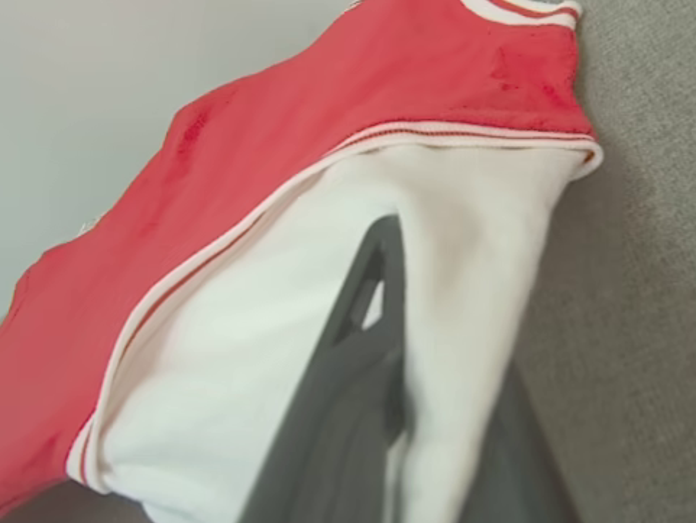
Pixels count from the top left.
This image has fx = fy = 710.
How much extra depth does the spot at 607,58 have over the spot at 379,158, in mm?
44
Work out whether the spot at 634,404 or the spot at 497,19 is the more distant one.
spot at 497,19
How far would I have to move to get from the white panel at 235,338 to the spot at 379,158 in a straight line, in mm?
50
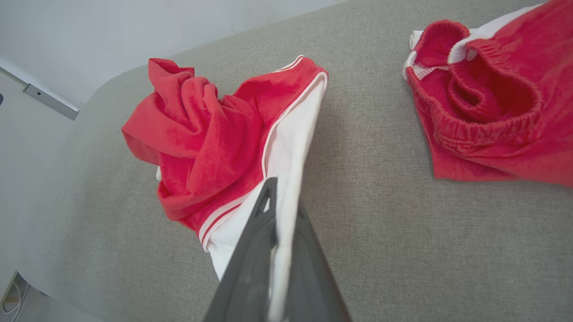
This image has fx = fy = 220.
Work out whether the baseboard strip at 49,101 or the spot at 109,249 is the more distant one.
baseboard strip at 49,101
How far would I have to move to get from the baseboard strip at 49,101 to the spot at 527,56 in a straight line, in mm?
1367
